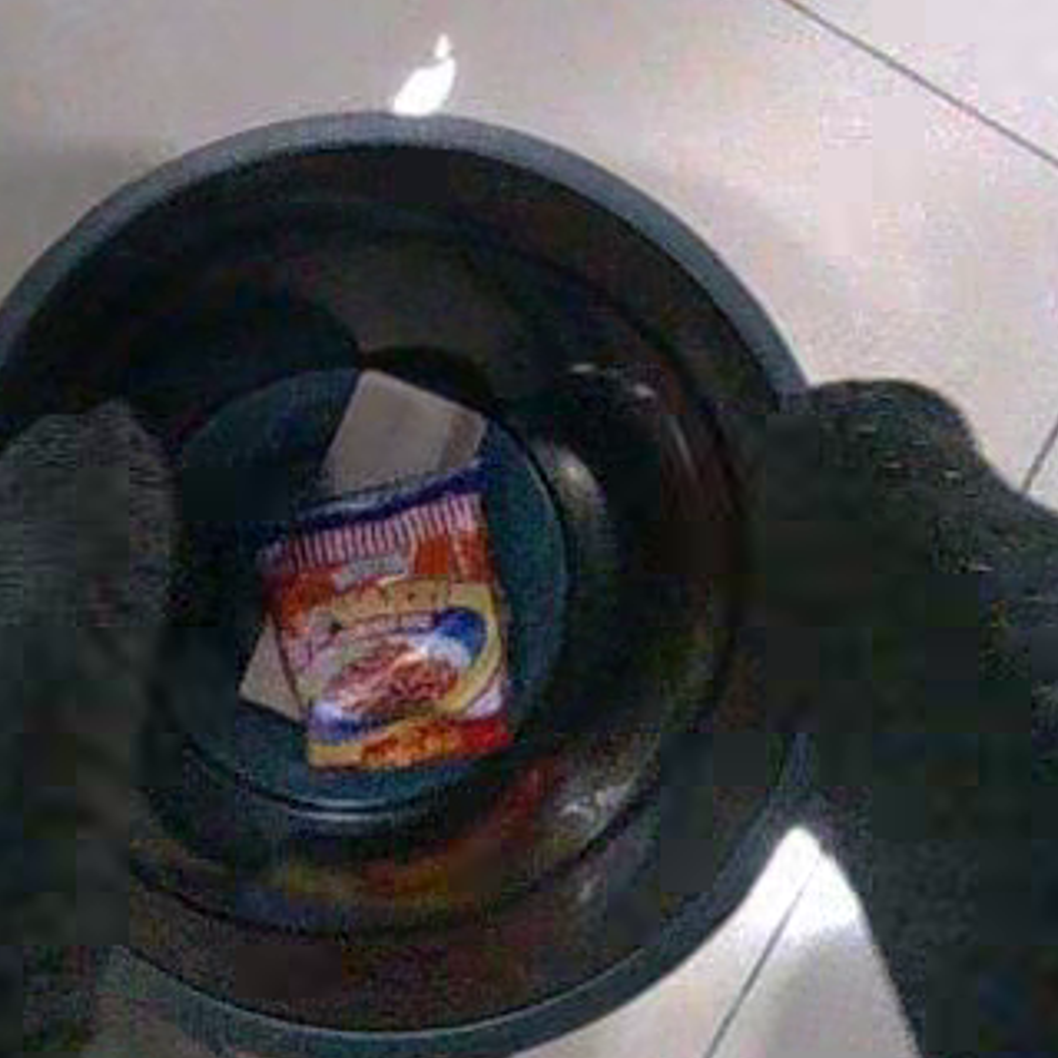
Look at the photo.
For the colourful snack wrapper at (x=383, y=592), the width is 10.2 cm.
